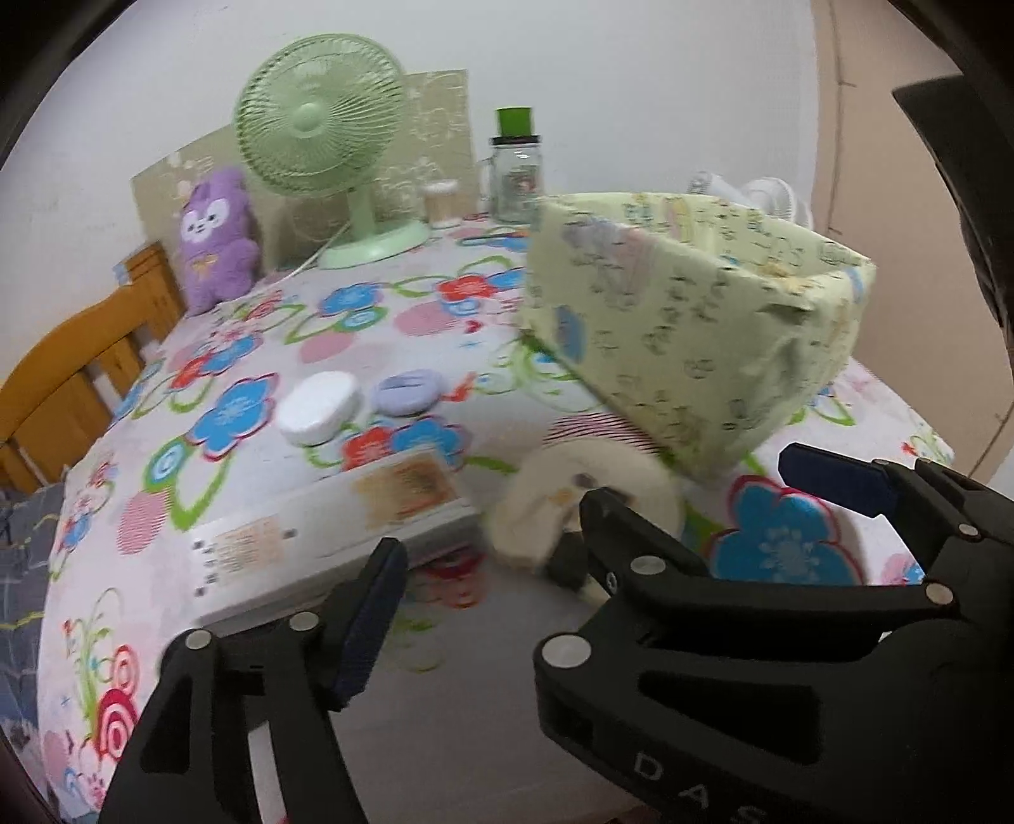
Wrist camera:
### If an outpainting tool extended the scene outward past the purple plush toy located at column 211, row 241, away from the green-lidded jar located at column 516, row 172, which border would grow, left or right? Format: JSON
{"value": "left"}

### Scanning the photo from its right edge to its left, does the centre come after or before the yellow-green paper-wrapped box located at column 697, row 330? Format: JSON
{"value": "after"}

### Using only one horizontal arrow key, which one, right or left, walks a crosshair from the green-lidded jar located at column 516, row 172 onto the purple plush toy located at column 211, row 241? Format: JSON
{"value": "left"}

